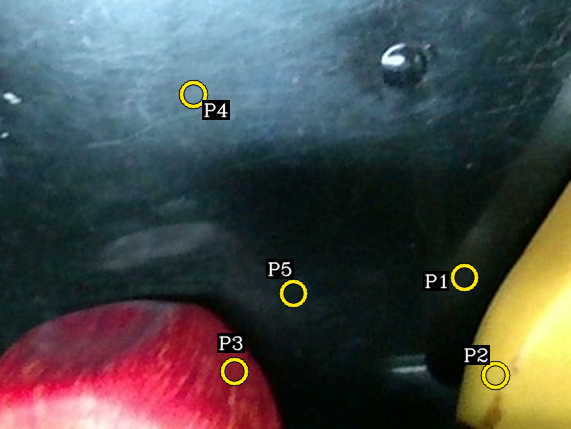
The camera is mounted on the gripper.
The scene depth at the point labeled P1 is 7.6 inches.
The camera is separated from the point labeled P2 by 6.5 inches.
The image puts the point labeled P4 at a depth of 7.1 inches.
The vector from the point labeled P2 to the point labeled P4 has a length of 3.6 inches.
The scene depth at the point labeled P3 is 6.0 inches.
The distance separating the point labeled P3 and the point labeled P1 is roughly 2.7 inches.
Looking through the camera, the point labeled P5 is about 7.6 inches away.
